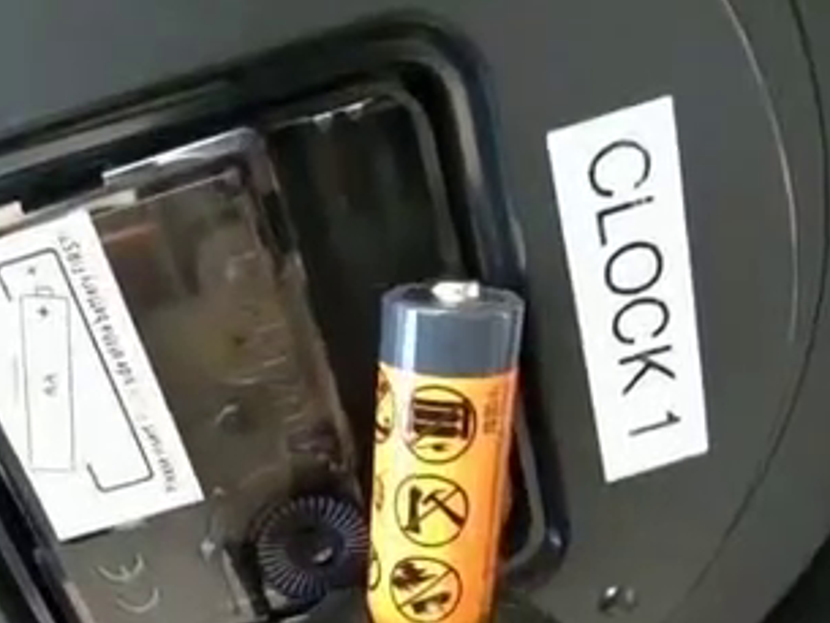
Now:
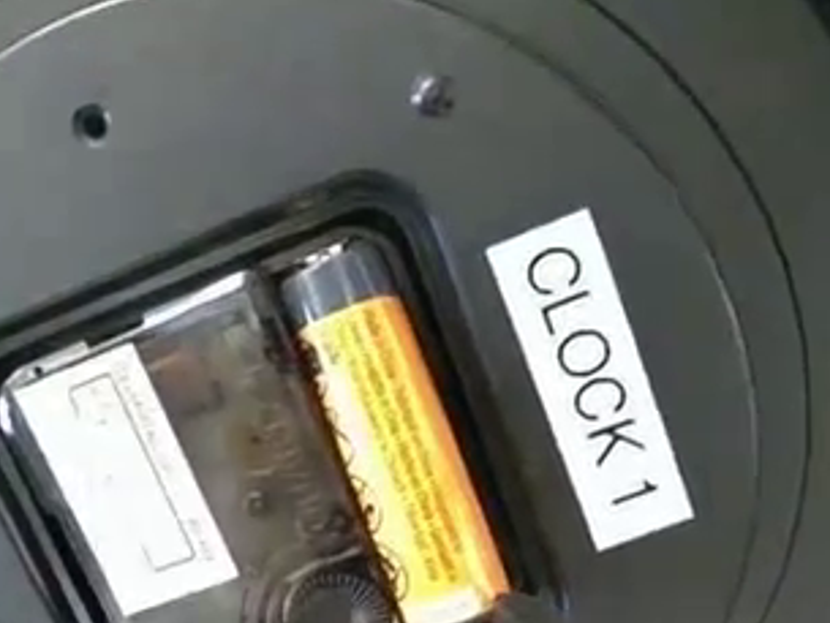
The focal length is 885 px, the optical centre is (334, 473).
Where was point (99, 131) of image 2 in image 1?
out of view
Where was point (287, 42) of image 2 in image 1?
out of view
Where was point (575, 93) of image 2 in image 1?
out of view
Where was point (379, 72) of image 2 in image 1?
out of view
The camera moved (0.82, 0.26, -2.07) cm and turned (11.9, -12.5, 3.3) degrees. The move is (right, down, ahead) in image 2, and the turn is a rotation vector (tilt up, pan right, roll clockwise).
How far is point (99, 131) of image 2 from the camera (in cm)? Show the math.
Same point in image 1: out of view, so can't triangulate
Estimated depth ≈ 10.6 cm
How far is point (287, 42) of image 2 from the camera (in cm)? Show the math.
Same point in image 1: out of view, so can't triangulate
Estimated depth ≈ 10.0 cm
